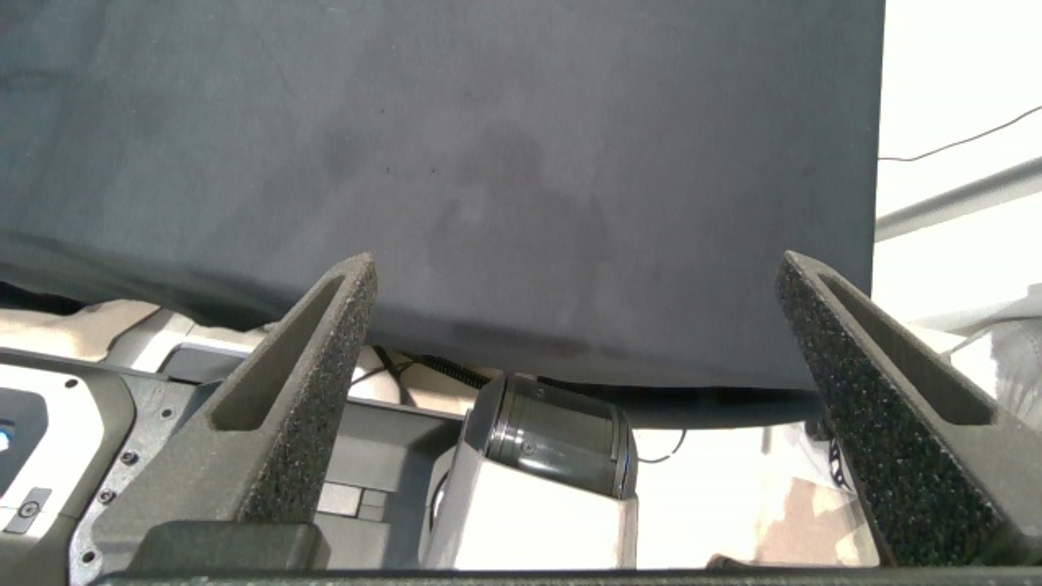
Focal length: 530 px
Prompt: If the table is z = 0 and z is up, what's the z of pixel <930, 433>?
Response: Its height is 308 mm.

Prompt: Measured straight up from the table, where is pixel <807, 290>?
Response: Its height is 278 mm.

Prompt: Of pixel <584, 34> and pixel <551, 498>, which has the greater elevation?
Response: Pixel <551, 498> is higher.

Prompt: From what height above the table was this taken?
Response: It's 377 mm up.

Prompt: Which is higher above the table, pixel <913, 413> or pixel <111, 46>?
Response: It's pixel <913, 413>.

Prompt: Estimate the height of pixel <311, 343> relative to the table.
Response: Its height is 277 mm.

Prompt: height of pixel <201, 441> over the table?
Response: Its height is 293 mm.

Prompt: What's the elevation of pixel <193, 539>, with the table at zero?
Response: It's 305 mm up.

